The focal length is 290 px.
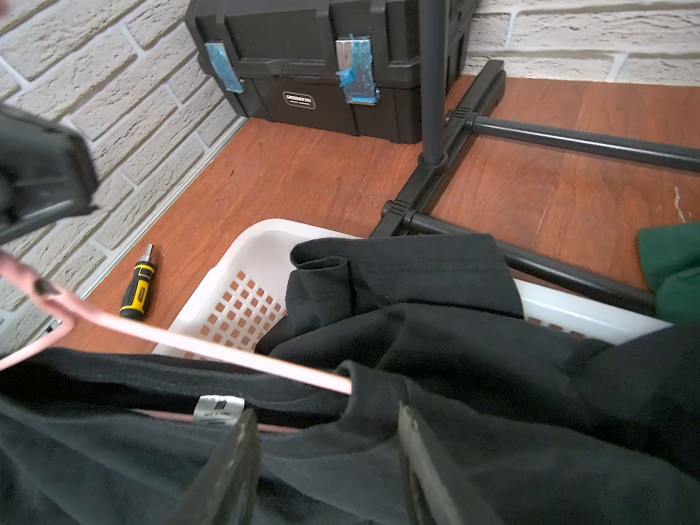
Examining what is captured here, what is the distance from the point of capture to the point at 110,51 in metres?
0.43

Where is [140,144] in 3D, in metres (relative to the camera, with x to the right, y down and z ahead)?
(-0.378, -0.198, 0.503)

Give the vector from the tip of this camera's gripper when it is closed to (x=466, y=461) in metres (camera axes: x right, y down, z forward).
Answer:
(0.059, 0.037, 0.047)

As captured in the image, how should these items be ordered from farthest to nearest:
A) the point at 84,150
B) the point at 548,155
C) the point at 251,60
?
the point at 251,60, the point at 548,155, the point at 84,150

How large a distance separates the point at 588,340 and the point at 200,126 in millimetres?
675

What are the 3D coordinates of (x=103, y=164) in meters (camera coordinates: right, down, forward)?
(-0.413, -0.153, 0.464)

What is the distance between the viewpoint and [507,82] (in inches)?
17.81

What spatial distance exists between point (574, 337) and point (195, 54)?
0.69 m

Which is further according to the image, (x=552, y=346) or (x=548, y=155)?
(x=548, y=155)

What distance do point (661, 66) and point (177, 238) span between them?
26.71 inches

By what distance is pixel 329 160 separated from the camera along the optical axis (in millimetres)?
457

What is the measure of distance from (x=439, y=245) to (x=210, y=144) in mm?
600

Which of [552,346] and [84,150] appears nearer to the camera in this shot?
[84,150]

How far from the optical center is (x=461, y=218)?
0.35m

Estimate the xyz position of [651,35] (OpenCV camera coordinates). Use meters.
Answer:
(0.349, -0.247, 0.363)

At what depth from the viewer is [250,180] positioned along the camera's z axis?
1.570 feet

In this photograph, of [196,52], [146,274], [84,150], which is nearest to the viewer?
[84,150]

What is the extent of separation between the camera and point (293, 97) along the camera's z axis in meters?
0.46

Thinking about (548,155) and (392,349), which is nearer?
(392,349)

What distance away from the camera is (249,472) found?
71 millimetres

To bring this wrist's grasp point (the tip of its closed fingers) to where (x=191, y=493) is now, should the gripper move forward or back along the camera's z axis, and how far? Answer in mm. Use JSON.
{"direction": "back", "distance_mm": 40}

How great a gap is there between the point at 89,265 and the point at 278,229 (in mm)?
464

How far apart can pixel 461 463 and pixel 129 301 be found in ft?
1.34

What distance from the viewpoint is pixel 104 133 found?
45.3 centimetres

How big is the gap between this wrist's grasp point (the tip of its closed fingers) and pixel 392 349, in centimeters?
10.0

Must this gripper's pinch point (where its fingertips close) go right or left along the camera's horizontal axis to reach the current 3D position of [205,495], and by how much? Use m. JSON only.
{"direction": "left", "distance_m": 0.022}

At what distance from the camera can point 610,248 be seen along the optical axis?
0.29m
